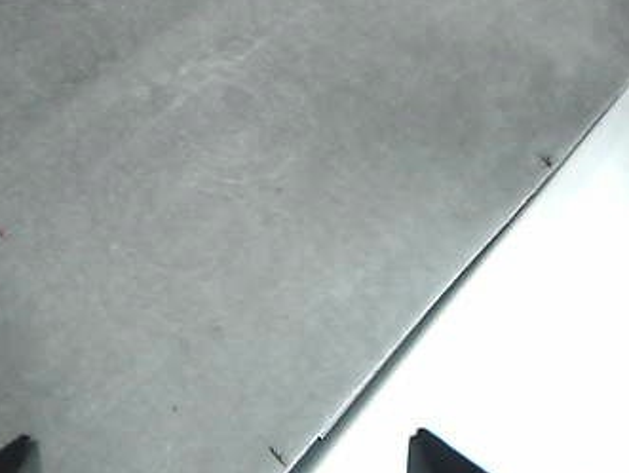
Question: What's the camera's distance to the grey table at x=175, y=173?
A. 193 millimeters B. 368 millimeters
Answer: B. 368 millimeters

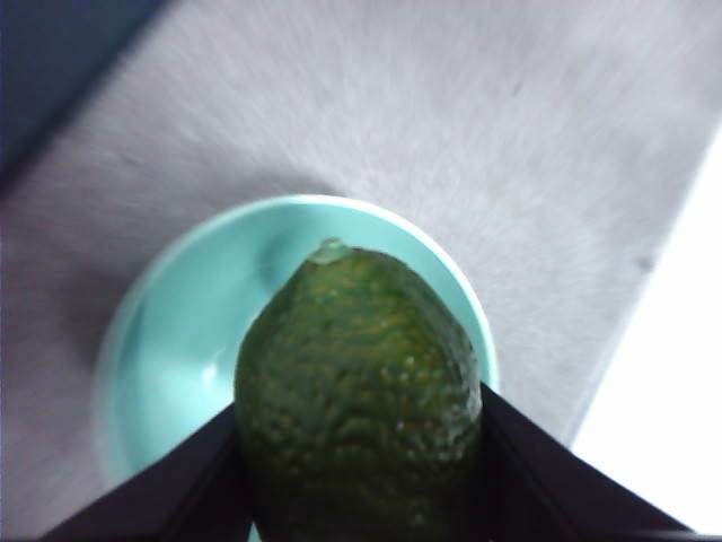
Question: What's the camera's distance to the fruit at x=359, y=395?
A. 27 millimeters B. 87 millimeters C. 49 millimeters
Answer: B. 87 millimeters

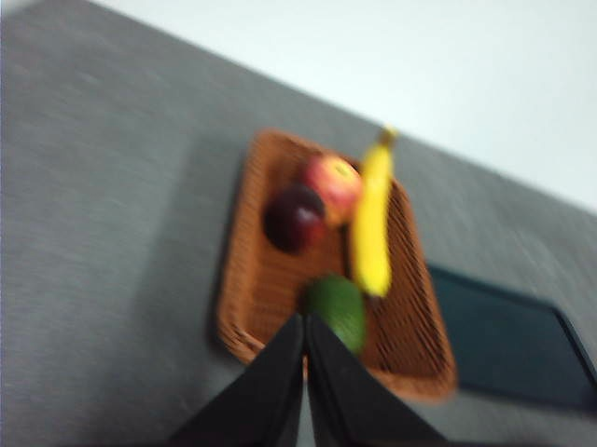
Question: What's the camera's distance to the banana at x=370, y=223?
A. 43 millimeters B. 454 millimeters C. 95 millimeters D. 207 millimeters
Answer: B. 454 millimeters

